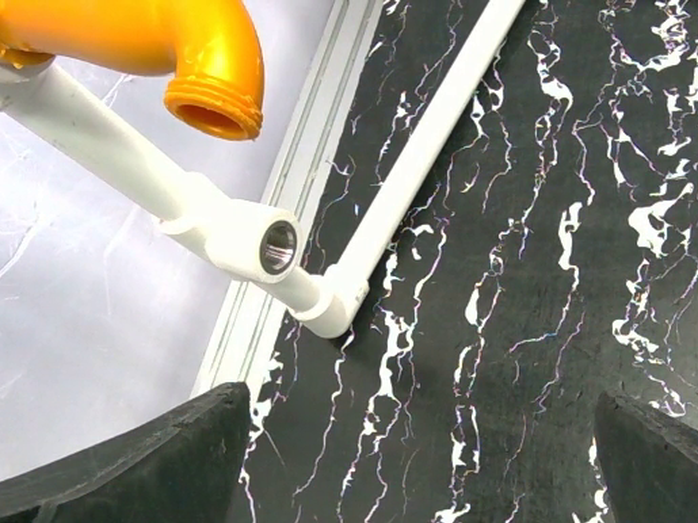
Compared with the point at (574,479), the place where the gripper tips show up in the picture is higher.
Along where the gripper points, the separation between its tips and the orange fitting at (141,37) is 5 cm.
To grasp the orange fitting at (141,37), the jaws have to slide left.
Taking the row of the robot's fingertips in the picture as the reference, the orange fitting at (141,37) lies above it.
